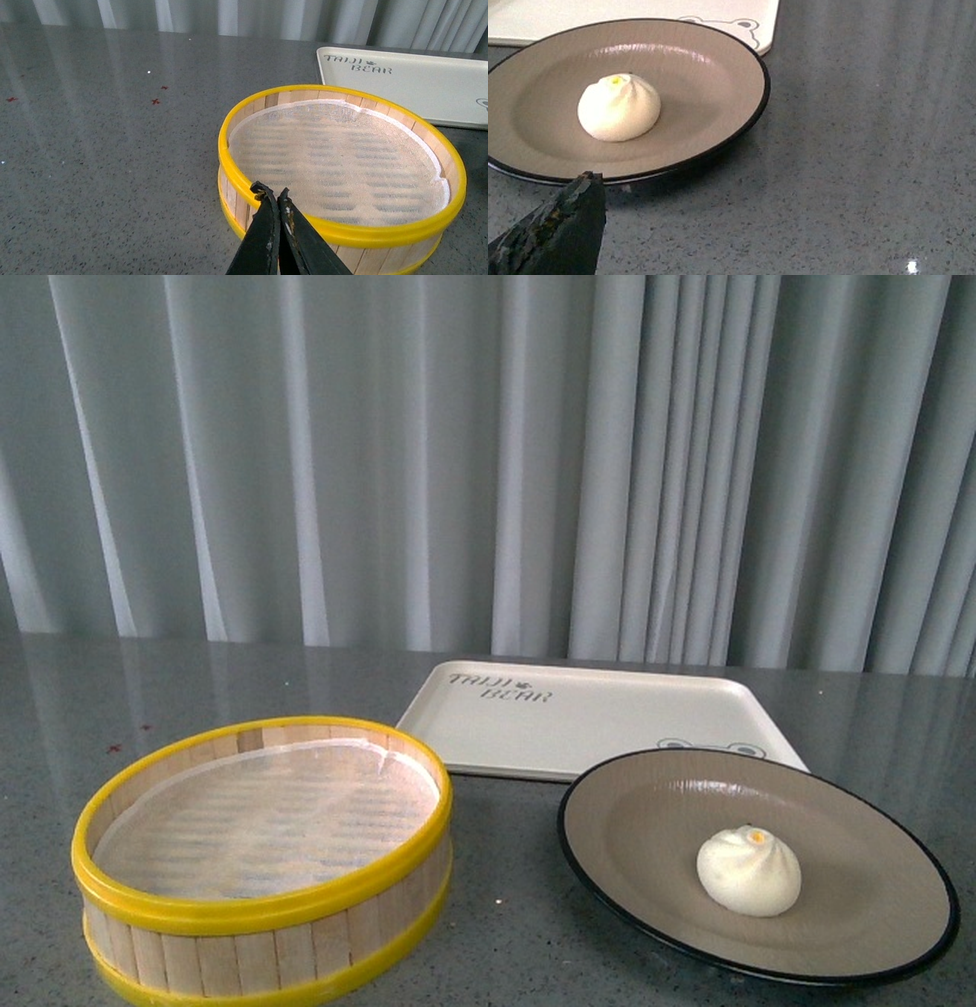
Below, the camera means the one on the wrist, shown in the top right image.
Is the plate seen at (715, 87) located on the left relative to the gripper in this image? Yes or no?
yes
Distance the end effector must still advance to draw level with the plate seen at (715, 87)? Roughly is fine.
approx. 10 inches
